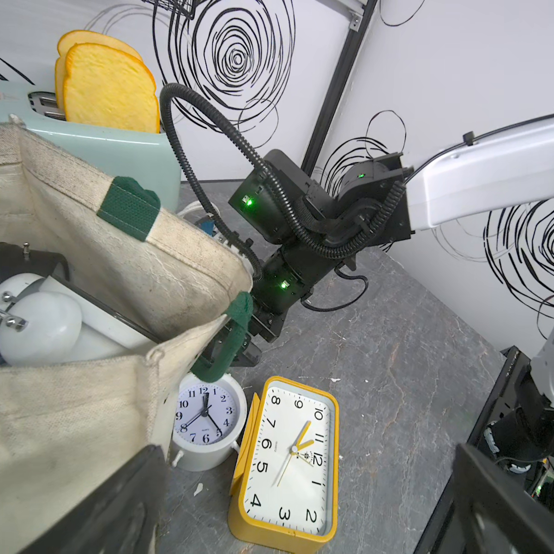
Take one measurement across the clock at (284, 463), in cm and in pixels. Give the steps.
Actual size ≈ 10.8 cm
Edges: (238, 456), (337, 473)
Size in the image = √((337 - 238)² + (473 - 456)²) = 100 px
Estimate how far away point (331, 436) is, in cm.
36.0
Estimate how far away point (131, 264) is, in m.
0.279
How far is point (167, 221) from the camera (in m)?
0.259
